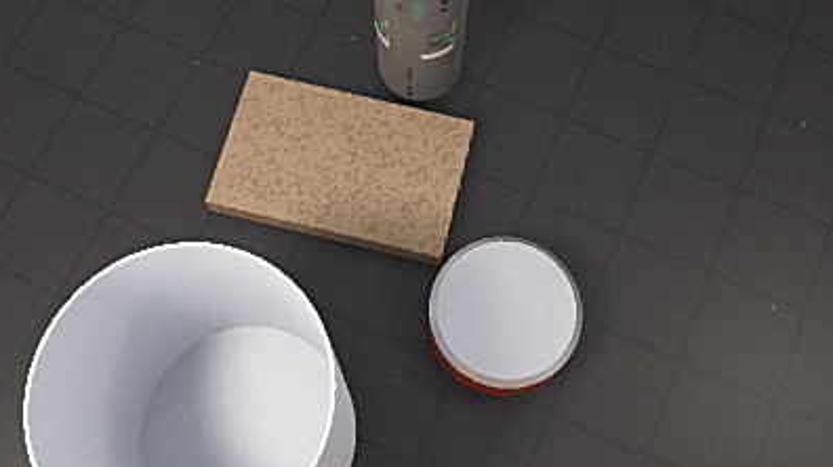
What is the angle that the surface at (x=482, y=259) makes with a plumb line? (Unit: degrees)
89
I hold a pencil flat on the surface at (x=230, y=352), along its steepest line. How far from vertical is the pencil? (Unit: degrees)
90
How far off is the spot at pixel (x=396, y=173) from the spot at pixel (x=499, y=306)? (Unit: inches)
4.1
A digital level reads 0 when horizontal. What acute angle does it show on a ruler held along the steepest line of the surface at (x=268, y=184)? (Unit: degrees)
0
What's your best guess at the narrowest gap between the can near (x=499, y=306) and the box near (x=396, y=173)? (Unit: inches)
0.2
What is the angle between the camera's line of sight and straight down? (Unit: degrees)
17
